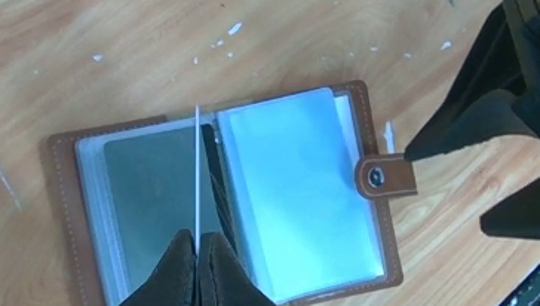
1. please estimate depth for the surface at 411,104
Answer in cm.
35.9 cm
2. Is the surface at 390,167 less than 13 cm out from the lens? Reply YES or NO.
NO
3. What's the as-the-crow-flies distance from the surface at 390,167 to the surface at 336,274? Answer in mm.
57 mm
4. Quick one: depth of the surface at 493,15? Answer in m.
0.266 m
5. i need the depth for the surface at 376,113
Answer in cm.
34.9 cm
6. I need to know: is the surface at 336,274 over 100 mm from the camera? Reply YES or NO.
YES
